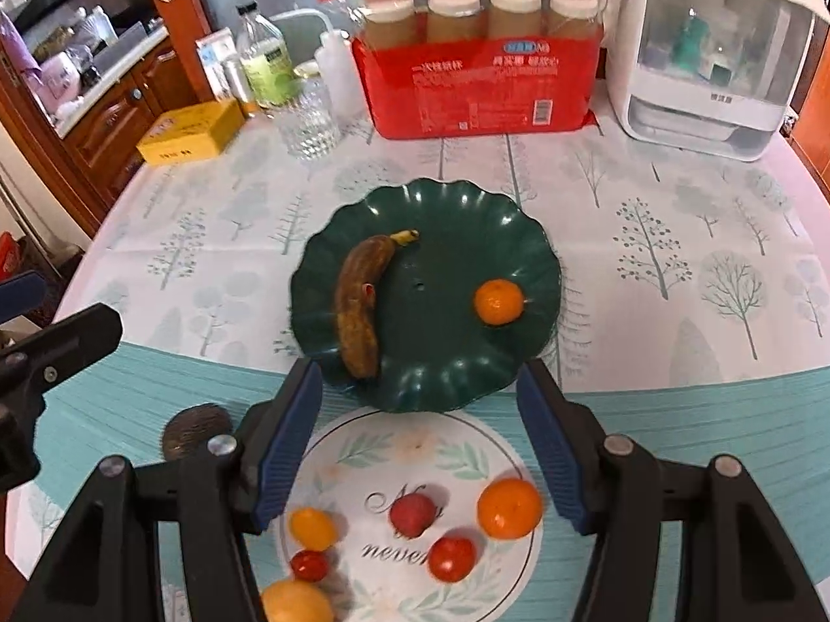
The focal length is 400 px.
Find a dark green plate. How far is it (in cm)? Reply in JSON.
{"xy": [450, 217], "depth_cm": 40.4}
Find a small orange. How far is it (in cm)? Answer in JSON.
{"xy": [498, 300], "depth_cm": 31.4}
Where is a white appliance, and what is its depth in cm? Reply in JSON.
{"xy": [706, 41], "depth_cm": 32.9}
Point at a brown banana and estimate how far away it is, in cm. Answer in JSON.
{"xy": [359, 302], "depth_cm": 32.7}
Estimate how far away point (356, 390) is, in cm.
29.5
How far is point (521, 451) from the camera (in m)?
0.274
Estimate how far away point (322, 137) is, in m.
0.503
